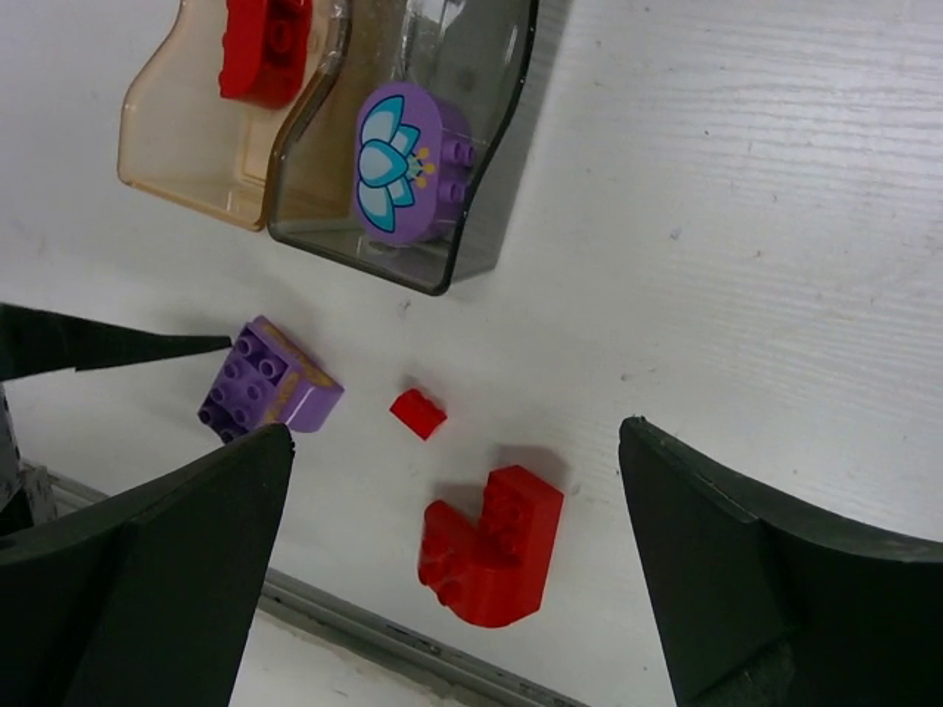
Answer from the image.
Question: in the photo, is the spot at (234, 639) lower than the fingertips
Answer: Yes.

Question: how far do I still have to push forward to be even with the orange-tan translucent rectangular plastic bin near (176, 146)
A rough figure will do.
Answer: For the fingertips to be even with the orange-tan translucent rectangular plastic bin near (176, 146), the arm must advance 164 millimetres.

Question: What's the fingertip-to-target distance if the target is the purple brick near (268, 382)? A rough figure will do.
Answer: The gap from the gripper tips to the purple brick near (268, 382) is around 156 millimetres.

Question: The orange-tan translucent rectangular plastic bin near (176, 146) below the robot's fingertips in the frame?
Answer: No.

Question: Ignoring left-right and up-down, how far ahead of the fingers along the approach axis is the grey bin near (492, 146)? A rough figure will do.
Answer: Projected onto the approach axis, the distance from the fingertips to the grey bin near (492, 146) comes to 106 millimetres.

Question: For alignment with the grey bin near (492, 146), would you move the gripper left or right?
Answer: The lateral correction needed for the grey bin near (492, 146) is to the right.

